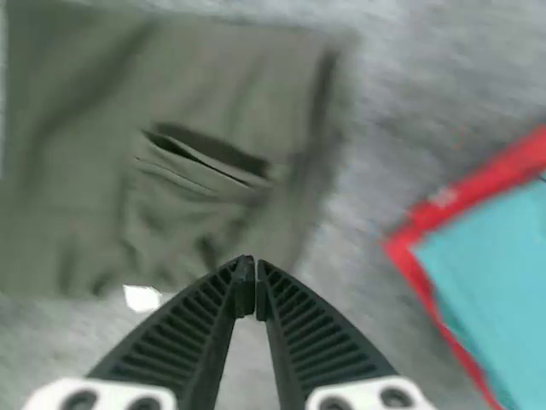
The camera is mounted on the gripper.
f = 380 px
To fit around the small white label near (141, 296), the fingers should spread 21 mm.
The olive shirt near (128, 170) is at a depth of 218 mm.
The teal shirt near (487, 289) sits 182 mm from the camera.
